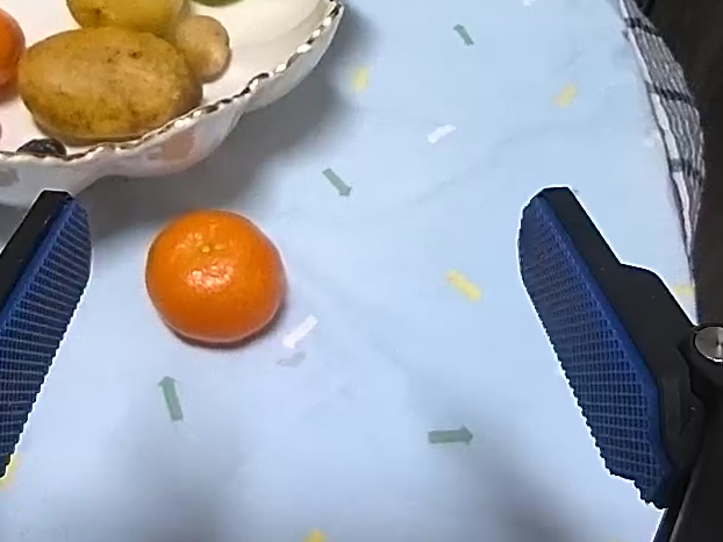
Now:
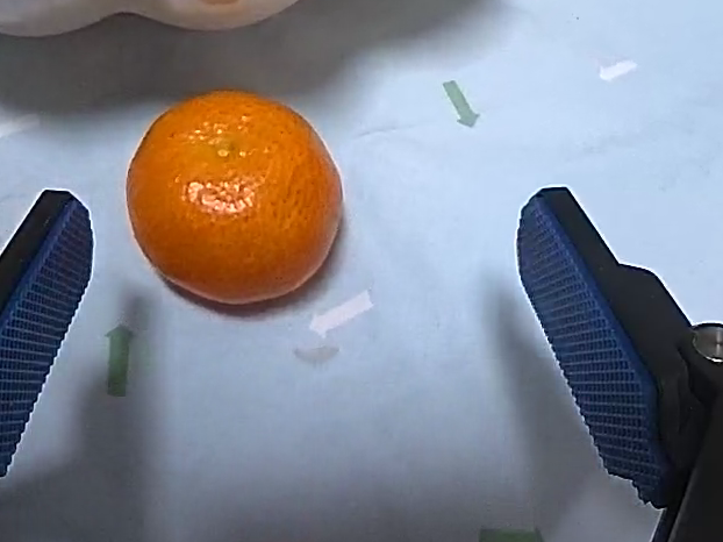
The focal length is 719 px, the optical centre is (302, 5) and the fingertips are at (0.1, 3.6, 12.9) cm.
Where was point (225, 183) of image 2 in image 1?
[214, 267]
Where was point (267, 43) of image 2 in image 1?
[198, 172]
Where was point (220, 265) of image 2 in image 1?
[222, 317]
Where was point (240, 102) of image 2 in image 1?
[204, 218]
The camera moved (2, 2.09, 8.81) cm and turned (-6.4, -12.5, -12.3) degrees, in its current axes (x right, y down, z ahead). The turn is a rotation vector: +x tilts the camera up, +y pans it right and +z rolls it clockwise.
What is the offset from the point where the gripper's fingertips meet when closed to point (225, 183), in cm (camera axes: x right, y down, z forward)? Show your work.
Same point in image 1: (214, 267)
Lens distortion: too large to triangulate
Depth by eye ~ 13.3 cm
Right of the camera = (x - centre x) * depth / focal length = (225 - 302) * 13.3 / 719 = -1.4 cm
Down from the camera = (y - centre y) * depth / focal length = (183 - 5) * 13.3 / 719 = 3.3 cm
From the fingertips = (right, down, depth) - fingertips = (-1.4, 3.3, 13.3) - (0.1, 3.6, 12.9) = (-1.5, -0.3, 0.4) cm
Between the fingers? yes
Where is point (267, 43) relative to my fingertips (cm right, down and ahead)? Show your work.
Same point in image 1: (198, 172)
Lens distortion: too large to triangulate
Depth by eye ~ 20.1 cm
Right of the camera = (x - centre x) * depth / focal length = (267 - 302) * 20.1 / 719 = -1.0 cm
Down from the camera = (y - centre y) * depth / focal length = (43 - 5) * 20.1 / 719 = 1.1 cm
From the fingertips = (right, down, depth) - fingertips = (-1.0, 1.1, 20.1) - (0.1, 3.6, 12.9) = (-1.1, -2.5, 7.2) cm
Between the fingers? no
